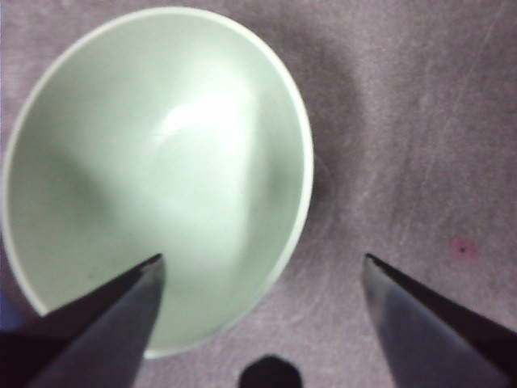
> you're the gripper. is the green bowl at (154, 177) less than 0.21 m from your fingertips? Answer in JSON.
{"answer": true}
